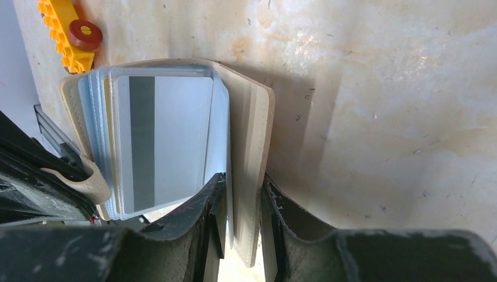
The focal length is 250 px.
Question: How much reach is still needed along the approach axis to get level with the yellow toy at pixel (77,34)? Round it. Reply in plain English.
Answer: The approach-axis offset between the TCP and the yellow toy at pixel (77,34) is 15 cm.

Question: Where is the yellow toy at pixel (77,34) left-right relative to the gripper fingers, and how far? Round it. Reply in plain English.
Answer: The left/right displacement of the yellow toy at pixel (77,34) relative to the tool tip is 16 cm left.

